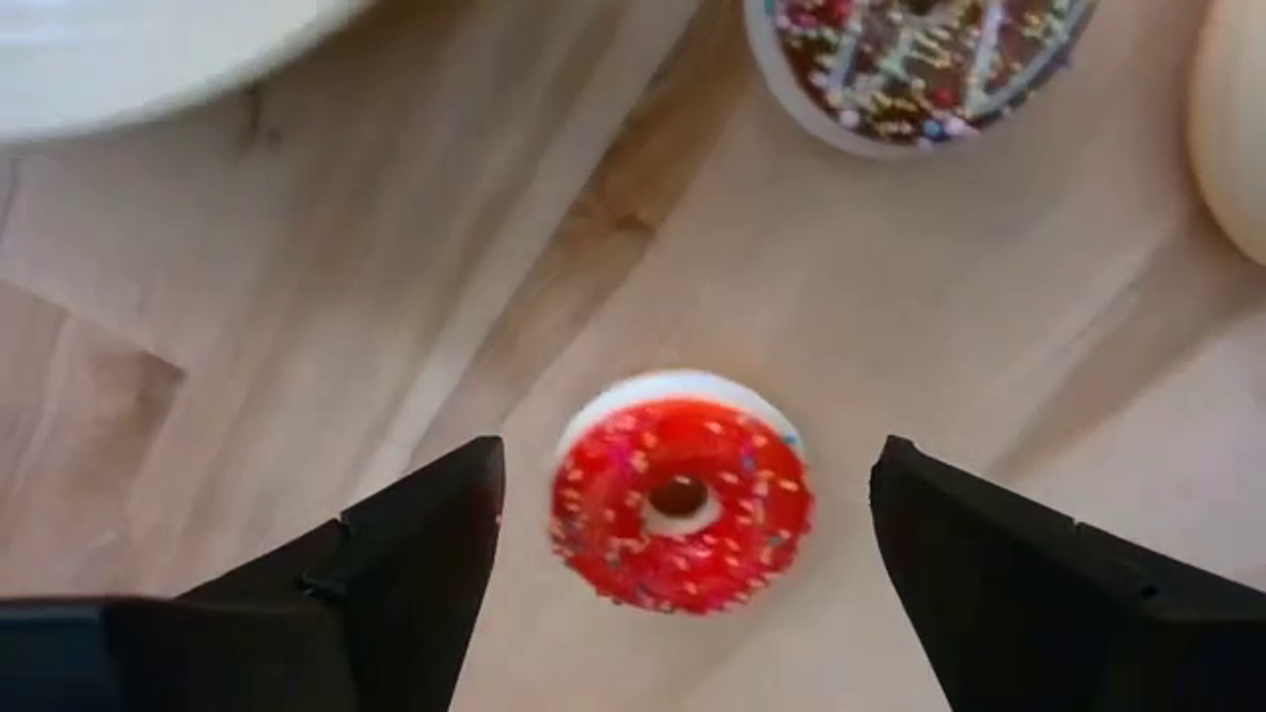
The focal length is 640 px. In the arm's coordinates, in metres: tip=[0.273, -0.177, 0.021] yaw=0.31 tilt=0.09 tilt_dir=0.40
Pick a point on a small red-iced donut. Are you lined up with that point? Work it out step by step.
Small red-iced donut: pixel (677, 497)
Where the gripper would land: (696, 471)
Gap right in the picture ≈ -0.002 m
Gap up in the picture ≈ -0.008 m
Picture right, in the arm's axes = (cos(yaw), sin(yaw)) = (cos(0.31), sin(0.31)) = (0.952, 0.305)
Picture up, in the arm's axes = (-sin(yaw), cos(yaw)) = (-0.305, 0.952)
Move = gap right × picture right + gap up × picture up = -0.002 × (0.952, 0.305) + (-0.008) × (-0.305, 0.952) = (0.001, -0.008) m
New position = tip + move = (0.273, -0.177) + (0.001, -0.008) = (0.274, -0.185) m
Length of the move = √(0.001² + (-0.008)²) = 0.008 m
Lined up (within 0.02 m)? 0.008 < 0.02, so yes
